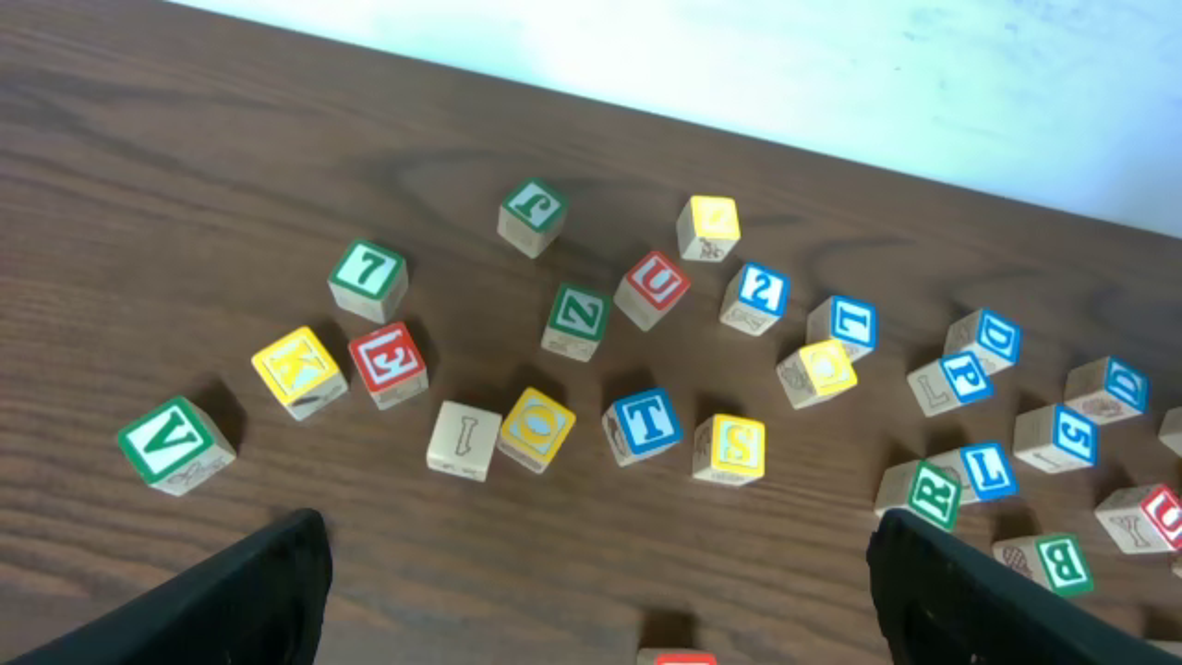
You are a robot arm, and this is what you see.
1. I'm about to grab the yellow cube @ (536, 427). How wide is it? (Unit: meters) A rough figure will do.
Approx. 0.03 meters
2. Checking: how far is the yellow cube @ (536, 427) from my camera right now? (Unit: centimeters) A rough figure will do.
Approx. 30 centimeters
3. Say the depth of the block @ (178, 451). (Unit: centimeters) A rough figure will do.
Approx. 26 centimeters
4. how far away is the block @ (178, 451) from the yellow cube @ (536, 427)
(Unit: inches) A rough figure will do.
Approx. 6 inches
